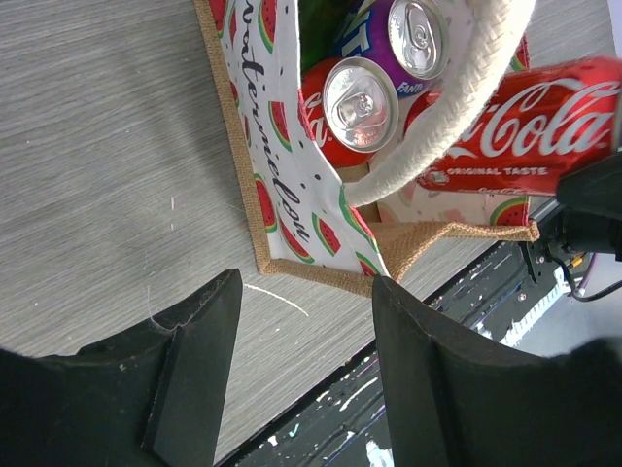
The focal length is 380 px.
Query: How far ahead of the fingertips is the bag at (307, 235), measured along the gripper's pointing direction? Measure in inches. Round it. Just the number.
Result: 3
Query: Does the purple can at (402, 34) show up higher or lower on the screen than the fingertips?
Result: Higher
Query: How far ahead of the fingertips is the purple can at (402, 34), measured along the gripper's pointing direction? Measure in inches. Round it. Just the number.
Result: 6
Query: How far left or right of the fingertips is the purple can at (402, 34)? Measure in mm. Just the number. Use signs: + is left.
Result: -58
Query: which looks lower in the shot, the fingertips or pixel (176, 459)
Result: Pixel (176, 459)
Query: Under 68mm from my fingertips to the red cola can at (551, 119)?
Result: No
